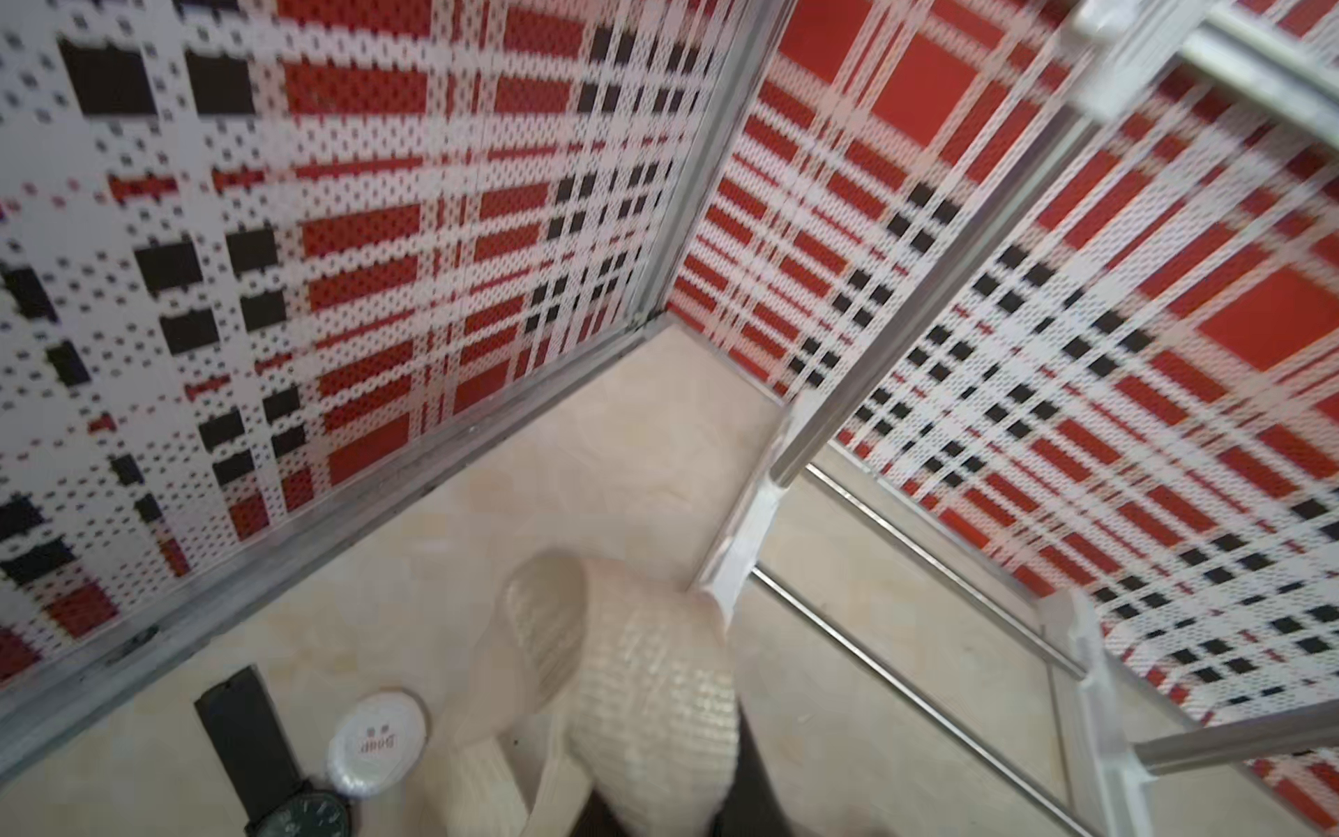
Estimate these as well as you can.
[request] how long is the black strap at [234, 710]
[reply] 66 millimeters.
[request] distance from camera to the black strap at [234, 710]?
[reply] 242 millimeters.
